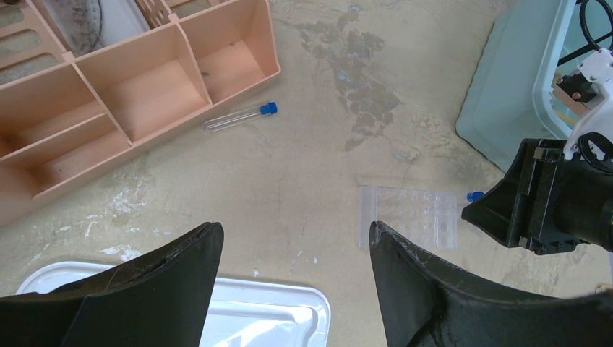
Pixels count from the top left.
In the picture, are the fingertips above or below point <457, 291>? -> above
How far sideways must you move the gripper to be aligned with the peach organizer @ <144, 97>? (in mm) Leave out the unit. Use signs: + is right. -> -147
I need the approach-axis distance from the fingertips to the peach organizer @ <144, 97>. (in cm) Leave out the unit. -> 16.6
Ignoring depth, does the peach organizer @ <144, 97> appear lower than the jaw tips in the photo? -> no
